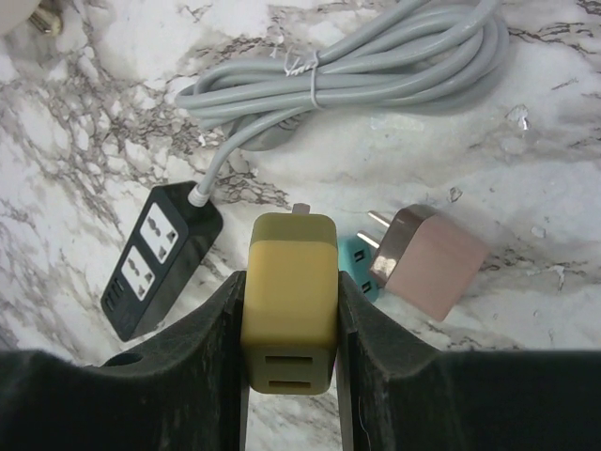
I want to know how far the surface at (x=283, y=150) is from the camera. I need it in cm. 26.0cm
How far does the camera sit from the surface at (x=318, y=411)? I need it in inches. 11.0in
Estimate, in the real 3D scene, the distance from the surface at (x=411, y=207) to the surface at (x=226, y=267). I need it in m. 0.156m
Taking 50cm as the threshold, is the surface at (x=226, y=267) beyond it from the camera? No
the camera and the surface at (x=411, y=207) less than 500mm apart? Yes
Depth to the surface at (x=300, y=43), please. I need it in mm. 239mm
